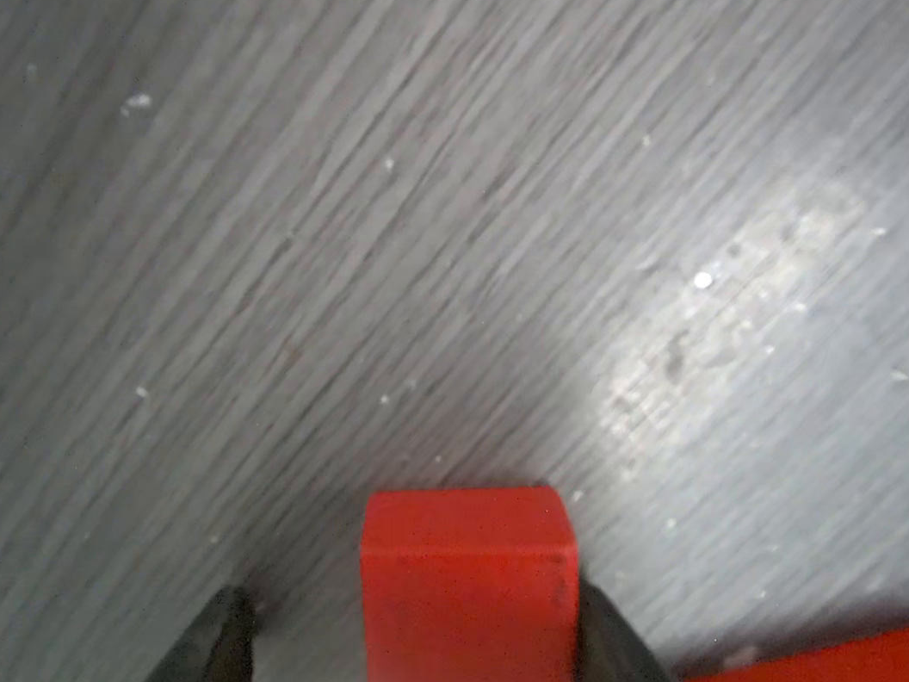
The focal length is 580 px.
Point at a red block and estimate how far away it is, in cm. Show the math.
Position in the image: (469, 556)
Edge pixels: (367, 660), (573, 660)
Size in the image = 573 - 367 = 206 px
Actual size ≈ 2.7 cm
Distance = focal length * actual size / size in the image = 580 * 2.7 / 206 = 7.6 cm
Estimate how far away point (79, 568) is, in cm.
9.2
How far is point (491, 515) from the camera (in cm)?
8.0
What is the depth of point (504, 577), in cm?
7.4
